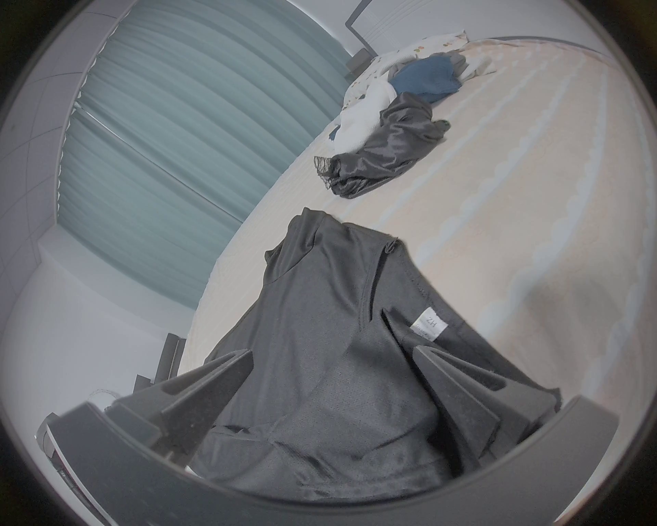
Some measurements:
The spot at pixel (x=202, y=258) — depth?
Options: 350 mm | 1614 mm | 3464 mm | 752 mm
1614 mm
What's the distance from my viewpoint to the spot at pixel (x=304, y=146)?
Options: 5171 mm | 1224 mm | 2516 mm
1224 mm
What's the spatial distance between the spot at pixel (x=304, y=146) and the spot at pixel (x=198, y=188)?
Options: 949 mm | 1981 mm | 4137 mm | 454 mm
949 mm
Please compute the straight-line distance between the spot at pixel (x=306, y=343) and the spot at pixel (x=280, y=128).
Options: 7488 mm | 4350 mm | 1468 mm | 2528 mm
1468 mm
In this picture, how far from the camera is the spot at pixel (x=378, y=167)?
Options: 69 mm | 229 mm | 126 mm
229 mm
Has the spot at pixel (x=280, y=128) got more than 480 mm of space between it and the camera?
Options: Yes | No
Yes
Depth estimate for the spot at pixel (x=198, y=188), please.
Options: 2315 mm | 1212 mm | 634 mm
1212 mm
